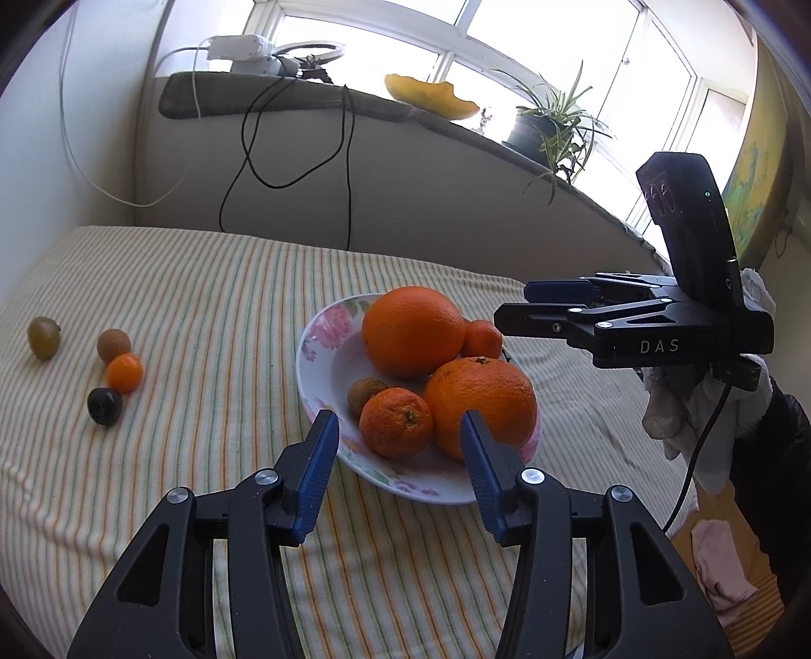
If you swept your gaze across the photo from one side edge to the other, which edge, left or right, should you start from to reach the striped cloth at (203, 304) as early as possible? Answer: Left
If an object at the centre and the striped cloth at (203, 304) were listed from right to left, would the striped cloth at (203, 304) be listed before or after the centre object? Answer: After
